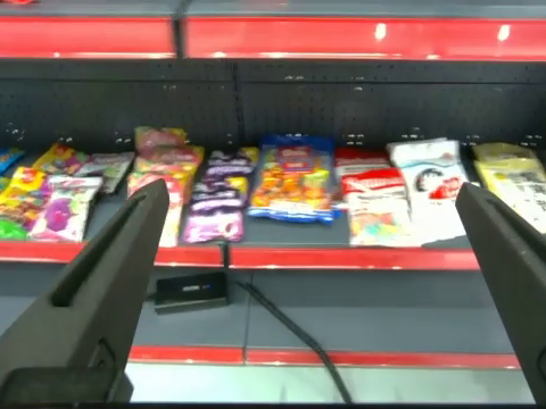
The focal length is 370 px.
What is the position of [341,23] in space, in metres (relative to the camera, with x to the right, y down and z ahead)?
(0.070, -0.183, 0.378)

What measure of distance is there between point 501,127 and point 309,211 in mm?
500

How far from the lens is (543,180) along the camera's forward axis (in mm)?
749

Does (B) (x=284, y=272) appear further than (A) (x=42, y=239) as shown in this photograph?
Yes

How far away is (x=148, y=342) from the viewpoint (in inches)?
38.56

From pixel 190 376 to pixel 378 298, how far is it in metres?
0.558

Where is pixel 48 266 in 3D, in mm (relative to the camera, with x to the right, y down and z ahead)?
(-675, 188, 1141)

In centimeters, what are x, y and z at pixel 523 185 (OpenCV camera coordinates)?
(51.2, -3.8, 73.8)

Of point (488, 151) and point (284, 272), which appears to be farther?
point (284, 272)

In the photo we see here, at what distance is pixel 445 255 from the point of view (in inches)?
26.76

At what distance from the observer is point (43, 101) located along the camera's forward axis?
837mm

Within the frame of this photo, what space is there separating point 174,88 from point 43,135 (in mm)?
363

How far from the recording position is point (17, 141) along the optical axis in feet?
3.017

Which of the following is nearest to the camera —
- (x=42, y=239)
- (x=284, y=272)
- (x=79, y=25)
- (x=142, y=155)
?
(x=79, y=25)

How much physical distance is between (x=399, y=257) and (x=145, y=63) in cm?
62.5

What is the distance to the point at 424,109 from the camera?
79.9cm

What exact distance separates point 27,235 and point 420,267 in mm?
748

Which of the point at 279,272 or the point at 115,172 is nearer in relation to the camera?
the point at 115,172

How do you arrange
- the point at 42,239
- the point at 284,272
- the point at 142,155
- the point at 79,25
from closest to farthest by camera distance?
1. the point at 79,25
2. the point at 42,239
3. the point at 142,155
4. the point at 284,272

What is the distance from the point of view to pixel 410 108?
0.798 meters

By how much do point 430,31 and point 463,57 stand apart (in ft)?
0.150

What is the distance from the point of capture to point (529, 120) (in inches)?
31.75

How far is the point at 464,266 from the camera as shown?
68.5 cm
